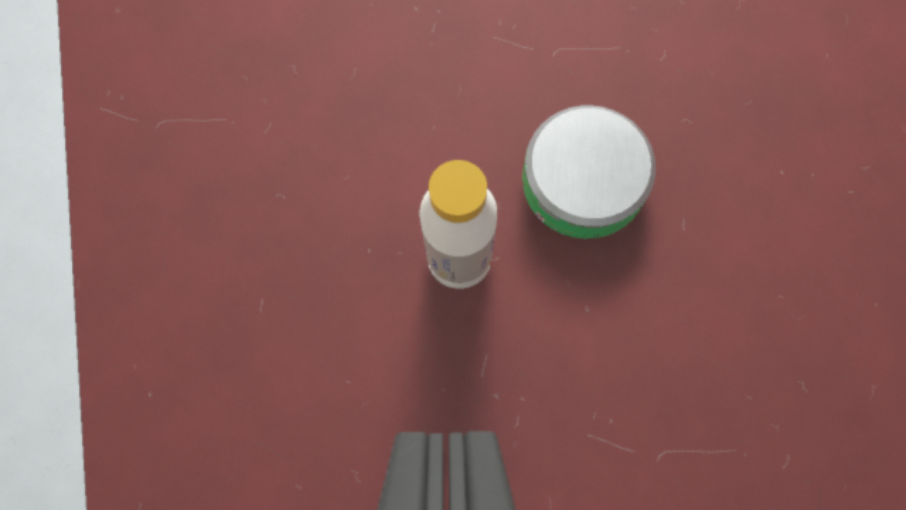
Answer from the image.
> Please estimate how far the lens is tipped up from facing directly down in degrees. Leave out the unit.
16
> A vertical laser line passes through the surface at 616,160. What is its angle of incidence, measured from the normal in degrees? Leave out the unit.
0
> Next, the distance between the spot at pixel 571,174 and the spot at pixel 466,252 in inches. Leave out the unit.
4
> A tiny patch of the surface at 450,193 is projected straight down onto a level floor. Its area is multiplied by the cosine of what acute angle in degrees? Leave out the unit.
0
